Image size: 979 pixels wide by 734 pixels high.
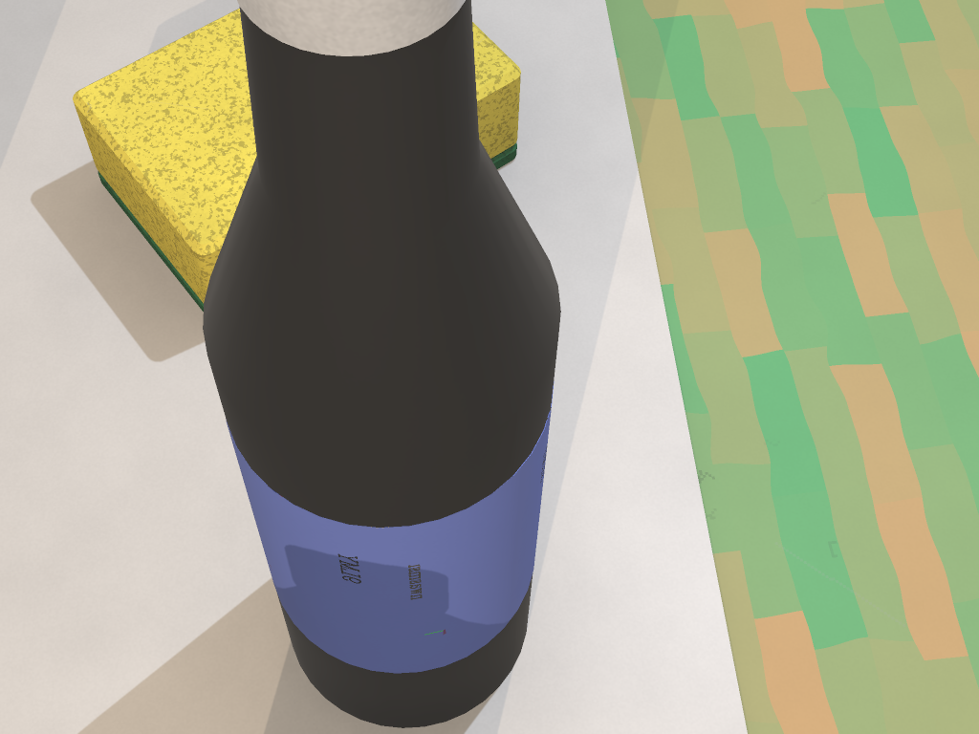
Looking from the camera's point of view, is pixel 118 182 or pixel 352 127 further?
pixel 118 182

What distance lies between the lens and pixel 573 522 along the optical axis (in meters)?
0.37

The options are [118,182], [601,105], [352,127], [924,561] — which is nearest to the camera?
[352,127]

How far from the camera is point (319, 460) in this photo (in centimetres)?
22.6

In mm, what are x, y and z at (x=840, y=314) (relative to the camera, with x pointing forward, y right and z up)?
(408, 100, 15)

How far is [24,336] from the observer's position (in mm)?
398

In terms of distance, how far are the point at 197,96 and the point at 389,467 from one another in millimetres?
202

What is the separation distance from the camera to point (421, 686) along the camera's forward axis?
0.32 metres

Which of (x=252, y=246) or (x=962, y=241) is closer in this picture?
(x=252, y=246)

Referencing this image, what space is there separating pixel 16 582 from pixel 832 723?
0.20 m

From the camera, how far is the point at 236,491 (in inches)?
14.75

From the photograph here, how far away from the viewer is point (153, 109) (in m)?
0.39

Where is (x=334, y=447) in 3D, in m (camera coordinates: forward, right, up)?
(0.223, -0.024, -0.013)

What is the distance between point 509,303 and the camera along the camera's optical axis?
0.22m

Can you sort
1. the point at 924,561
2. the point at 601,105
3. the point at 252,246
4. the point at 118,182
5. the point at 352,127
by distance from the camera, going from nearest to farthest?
the point at 352,127 < the point at 252,246 < the point at 924,561 < the point at 118,182 < the point at 601,105

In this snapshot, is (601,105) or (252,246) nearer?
(252,246)

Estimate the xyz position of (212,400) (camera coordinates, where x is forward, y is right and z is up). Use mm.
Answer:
(388, -75, -9)

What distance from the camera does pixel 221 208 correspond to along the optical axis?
0.37 m

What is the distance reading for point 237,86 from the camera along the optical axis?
1.298 ft

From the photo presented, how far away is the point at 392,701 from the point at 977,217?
0.23 m

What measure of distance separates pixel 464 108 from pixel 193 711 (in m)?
0.21

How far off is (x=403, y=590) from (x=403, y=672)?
0.152 ft

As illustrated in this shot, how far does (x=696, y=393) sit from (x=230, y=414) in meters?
0.18
